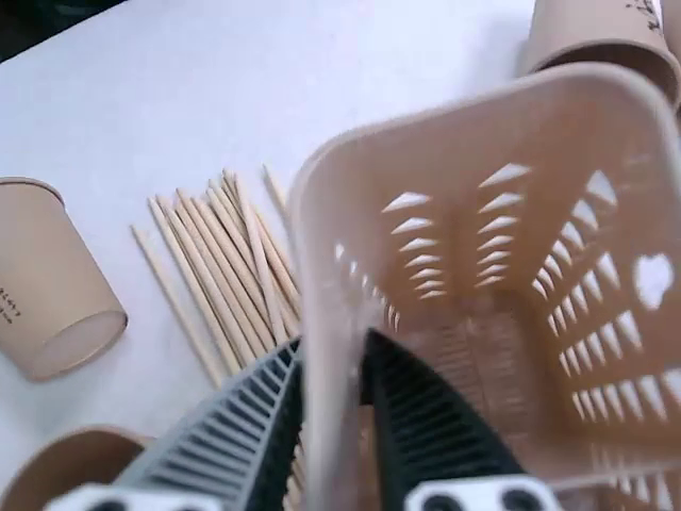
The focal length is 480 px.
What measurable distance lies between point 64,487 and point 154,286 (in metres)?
0.119

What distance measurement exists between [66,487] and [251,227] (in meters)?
0.149

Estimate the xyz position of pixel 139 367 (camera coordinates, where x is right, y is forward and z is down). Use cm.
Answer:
(-11.0, 26.4, 6.1)

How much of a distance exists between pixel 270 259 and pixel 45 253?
11.2 cm

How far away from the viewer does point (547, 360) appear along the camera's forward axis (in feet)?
0.713

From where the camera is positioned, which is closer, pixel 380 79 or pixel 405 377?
pixel 405 377

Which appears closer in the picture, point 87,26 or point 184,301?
point 184,301

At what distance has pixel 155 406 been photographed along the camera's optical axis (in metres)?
0.254

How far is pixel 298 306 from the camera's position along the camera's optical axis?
10.12 inches

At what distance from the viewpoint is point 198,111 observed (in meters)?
0.319

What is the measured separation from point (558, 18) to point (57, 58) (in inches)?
13.52

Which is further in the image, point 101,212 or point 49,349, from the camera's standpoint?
point 101,212

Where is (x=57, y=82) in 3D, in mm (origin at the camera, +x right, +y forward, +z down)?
(-207, 351, -127)

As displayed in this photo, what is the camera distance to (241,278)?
268 mm

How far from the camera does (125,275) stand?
11.26 inches

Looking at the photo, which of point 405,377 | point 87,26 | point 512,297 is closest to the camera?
point 405,377

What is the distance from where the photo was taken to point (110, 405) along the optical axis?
25.9 cm

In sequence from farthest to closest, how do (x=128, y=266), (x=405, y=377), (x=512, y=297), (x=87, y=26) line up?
(x=87, y=26)
(x=128, y=266)
(x=512, y=297)
(x=405, y=377)

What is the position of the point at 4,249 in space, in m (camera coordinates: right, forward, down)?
(-0.163, 0.234, -0.003)

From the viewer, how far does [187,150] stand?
0.309 m

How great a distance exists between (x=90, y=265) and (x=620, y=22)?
276 millimetres

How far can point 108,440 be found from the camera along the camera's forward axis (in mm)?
171

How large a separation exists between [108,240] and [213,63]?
138 mm
